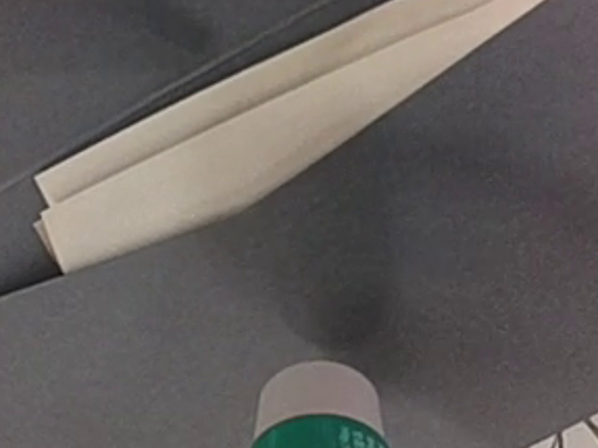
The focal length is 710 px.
Please verify whether the lens is less than 20 cm from the spot at column 542, row 313. Answer in JSON.
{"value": true}

How far do you reckon the spot at column 232, row 411 is from the spot at column 126, row 196 in centimeters? Answer in JSON.
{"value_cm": 5.3}

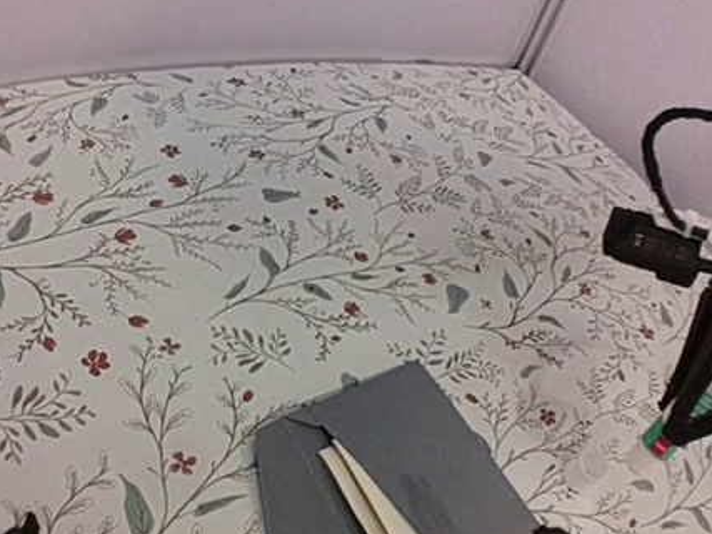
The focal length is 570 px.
Please verify whether the lens is less than 110 cm from the spot at column 325, row 249. Answer in JSON.
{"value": true}

How far do you reckon the spot at column 280, row 196 is from the spot at column 64, row 7 in centimeters? Answer in JSON.
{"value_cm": 28.5}

